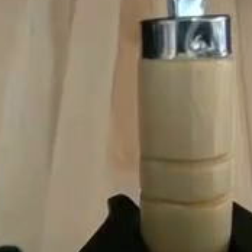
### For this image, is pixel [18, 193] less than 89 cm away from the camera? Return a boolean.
true

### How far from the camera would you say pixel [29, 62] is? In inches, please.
16.5 in, roughly.

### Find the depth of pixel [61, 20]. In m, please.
Roughly 0.455 m from the viewpoint.

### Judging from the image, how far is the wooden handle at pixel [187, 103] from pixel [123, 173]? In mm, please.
Roughly 319 mm.

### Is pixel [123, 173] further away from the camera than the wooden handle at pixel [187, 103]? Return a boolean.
true

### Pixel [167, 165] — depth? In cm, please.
It's roughly 8.0 cm from the lens.

